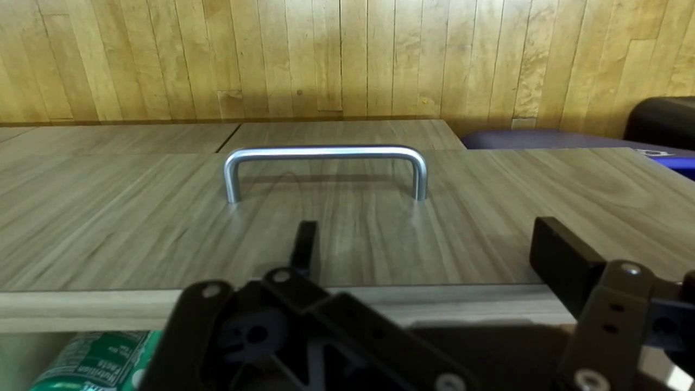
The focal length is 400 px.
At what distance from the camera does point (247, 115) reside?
93.8 cm

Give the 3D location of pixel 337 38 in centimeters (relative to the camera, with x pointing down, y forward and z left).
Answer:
(-34.3, 87.0, 2.7)

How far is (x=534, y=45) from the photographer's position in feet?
2.86

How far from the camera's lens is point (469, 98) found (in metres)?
0.92

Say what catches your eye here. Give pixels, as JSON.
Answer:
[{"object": "metal bar handle", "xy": [326, 152]}]

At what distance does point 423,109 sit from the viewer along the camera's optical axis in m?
0.93

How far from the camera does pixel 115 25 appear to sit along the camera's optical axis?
0.85 metres

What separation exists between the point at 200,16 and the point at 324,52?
271 millimetres

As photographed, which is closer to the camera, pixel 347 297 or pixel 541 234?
pixel 347 297

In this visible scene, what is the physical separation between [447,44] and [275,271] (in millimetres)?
867

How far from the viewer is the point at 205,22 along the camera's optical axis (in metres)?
0.85

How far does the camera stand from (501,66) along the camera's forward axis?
2.925ft

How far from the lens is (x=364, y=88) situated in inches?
36.00

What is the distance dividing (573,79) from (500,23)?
0.710 feet

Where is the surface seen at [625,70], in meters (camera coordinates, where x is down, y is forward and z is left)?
(-0.281, 0.891, -0.615)

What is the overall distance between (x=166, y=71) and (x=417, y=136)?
584 mm

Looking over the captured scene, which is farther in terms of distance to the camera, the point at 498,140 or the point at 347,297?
the point at 498,140

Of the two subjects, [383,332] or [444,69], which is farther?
[444,69]
